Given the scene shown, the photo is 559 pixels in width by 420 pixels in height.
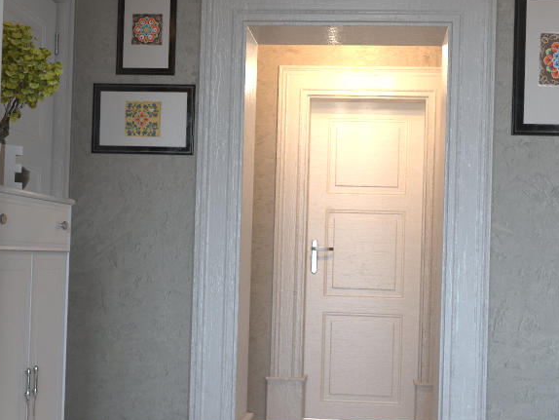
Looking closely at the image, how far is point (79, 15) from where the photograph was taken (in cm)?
415

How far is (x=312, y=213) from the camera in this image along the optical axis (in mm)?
5957

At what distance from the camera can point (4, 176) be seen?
262cm

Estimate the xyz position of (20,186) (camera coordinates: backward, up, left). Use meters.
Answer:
(-2.66, 0.07, 0.79)

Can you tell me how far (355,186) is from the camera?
594 cm

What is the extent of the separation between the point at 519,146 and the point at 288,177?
7.14 feet

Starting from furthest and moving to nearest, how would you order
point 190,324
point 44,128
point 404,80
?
point 404,80
point 190,324
point 44,128

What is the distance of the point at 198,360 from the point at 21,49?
1769 millimetres

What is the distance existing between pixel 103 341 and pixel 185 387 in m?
0.44

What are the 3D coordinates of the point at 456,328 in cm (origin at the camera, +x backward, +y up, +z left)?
(-386, -54, -80)

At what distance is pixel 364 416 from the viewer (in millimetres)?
5842

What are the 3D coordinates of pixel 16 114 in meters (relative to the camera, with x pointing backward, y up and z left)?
(-2.81, 0.31, 0.85)

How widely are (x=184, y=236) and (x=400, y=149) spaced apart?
234 centimetres

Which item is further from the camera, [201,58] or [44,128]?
[201,58]

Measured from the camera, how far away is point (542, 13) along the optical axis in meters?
3.91

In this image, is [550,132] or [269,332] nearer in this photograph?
[550,132]

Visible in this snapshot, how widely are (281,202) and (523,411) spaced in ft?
8.06

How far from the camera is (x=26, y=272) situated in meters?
2.58

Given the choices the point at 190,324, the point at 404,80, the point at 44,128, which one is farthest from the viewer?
the point at 404,80

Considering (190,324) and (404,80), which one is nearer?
(190,324)

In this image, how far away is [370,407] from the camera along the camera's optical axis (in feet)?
19.2

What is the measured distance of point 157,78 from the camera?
409 cm

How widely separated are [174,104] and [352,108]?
215 centimetres
